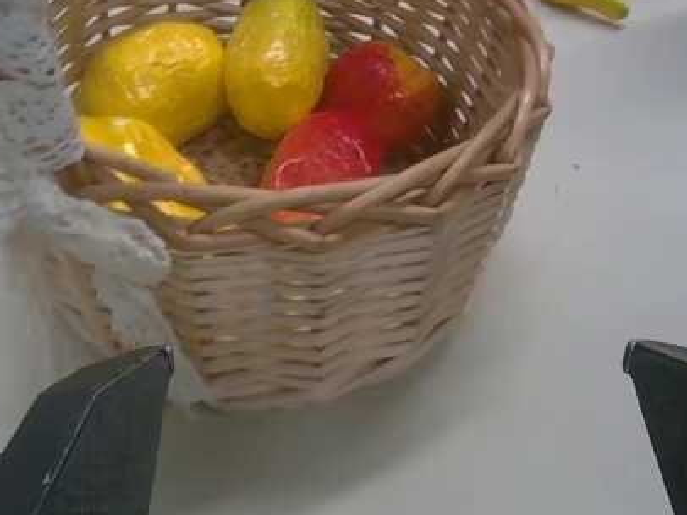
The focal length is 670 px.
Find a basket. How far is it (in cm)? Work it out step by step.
Location: (285, 315)
Opposite edges: (5, 159), (528, 159)
Size in pixels = 528 - 5 = 523 px
True size ≈ 14.4 cm
Distance = focal length * true size / size in pixels = 670 * 14.4 / 523 = 18.4 cm
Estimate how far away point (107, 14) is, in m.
0.289
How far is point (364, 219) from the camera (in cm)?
17.3
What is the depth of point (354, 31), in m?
0.323
